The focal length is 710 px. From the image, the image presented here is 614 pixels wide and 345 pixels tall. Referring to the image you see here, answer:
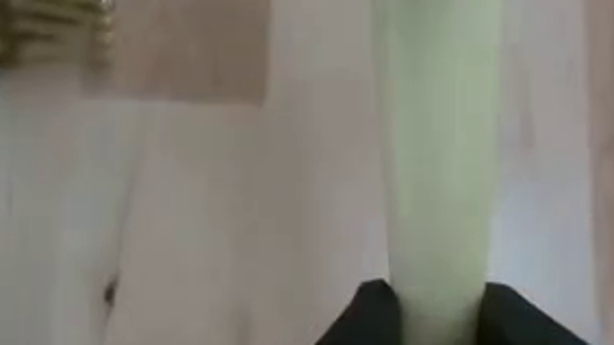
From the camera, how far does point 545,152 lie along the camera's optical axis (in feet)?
0.589

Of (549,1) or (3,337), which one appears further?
(549,1)

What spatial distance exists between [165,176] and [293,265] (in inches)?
1.51

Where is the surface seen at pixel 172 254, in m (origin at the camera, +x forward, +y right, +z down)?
(0.172, -0.032, 0.020)

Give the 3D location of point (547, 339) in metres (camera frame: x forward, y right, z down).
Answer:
(0.080, 0.029, 0.020)

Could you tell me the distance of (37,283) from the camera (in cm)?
16.9

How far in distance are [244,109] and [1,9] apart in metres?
0.064

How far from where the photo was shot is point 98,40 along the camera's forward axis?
18.4cm

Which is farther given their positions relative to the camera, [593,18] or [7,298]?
[593,18]

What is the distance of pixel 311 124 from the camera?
18.0 centimetres

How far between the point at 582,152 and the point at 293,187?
0.251ft

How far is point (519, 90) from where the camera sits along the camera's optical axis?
7.23 inches

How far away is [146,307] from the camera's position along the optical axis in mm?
168

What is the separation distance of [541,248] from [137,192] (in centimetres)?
10.1

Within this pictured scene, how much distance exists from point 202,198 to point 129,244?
0.80 inches

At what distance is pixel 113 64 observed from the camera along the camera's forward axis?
0.183 m

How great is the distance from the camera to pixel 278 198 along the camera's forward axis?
175 mm

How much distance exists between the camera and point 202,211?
174mm

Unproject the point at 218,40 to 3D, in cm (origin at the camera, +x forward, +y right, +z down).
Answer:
(18.5, -2.3, -3.4)

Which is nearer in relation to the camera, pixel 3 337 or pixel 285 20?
pixel 3 337

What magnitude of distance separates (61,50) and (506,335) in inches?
5.57
